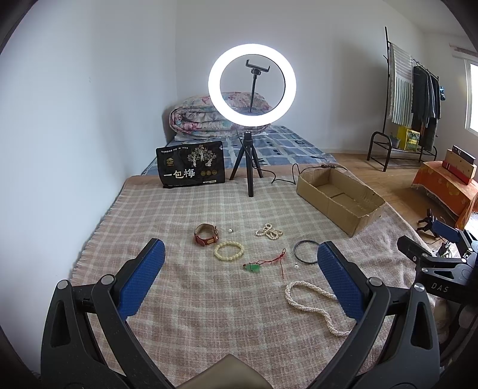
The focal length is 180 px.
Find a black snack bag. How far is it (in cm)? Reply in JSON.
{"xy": [191, 168], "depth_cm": 61.7}
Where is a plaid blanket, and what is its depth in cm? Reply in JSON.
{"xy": [209, 314], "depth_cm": 25.5}
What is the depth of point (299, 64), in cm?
144.8
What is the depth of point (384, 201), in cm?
41.1
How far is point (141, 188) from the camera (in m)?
0.617
